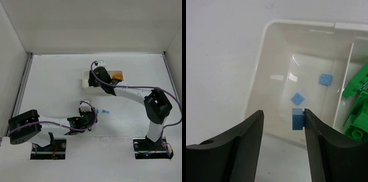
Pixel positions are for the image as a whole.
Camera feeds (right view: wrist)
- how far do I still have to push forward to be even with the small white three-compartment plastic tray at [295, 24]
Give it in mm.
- The small white three-compartment plastic tray at [295, 24]: 98 millimeters.
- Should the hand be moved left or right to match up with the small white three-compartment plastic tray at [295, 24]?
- That's right.
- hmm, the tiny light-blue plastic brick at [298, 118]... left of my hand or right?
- I'm going with right.
